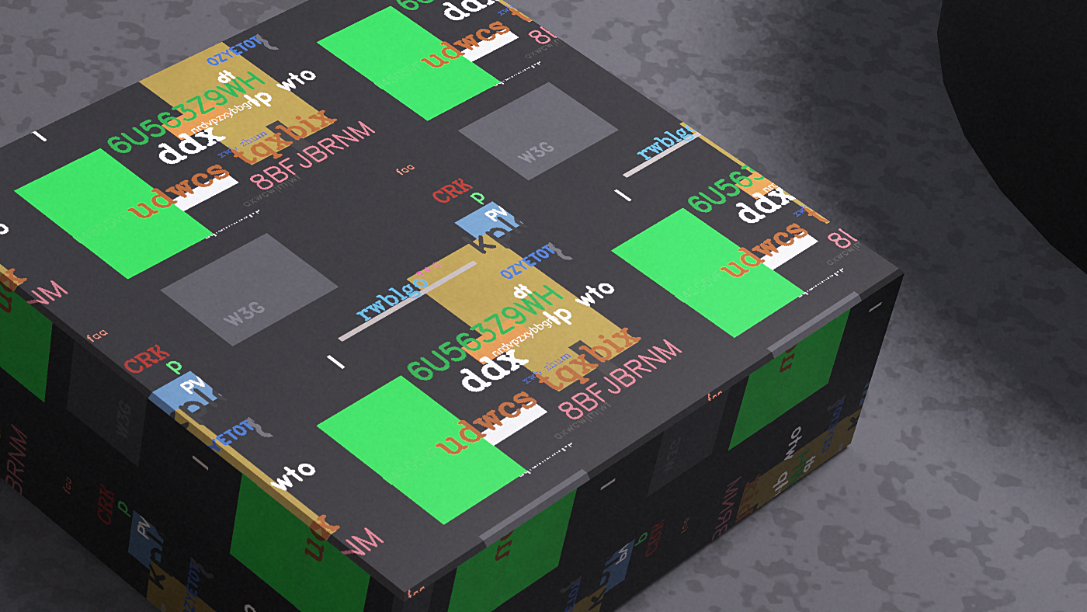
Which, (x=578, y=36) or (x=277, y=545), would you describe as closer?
(x=277, y=545)

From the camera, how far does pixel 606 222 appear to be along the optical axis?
55.3 centimetres

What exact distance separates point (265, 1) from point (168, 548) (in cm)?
16.7

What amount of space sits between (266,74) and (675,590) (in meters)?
0.111

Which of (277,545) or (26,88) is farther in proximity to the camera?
(26,88)

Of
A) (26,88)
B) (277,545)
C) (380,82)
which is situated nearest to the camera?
(277,545)

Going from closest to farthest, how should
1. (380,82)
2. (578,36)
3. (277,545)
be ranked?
1. (277,545)
2. (380,82)
3. (578,36)

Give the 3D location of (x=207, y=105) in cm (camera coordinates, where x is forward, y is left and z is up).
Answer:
(55.8, 5.6, 3.3)

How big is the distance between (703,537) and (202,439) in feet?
0.317

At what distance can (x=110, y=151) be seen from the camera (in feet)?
1.788

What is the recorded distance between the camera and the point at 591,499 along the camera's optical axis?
20.12 inches

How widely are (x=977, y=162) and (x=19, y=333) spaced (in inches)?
8.42

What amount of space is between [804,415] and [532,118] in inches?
2.70

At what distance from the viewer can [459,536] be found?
1.612 ft

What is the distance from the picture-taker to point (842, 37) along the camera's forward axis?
0.677m

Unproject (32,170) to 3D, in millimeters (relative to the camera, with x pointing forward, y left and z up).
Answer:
(538, 82, 22)

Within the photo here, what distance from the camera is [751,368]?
53.2 cm

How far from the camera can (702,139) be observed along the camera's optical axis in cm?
57.5

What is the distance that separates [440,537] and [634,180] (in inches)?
3.76

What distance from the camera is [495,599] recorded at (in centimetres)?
50.4

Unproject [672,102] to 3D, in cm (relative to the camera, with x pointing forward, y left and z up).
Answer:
(65.1, -2.5, 3.9)

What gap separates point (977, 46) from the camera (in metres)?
0.651
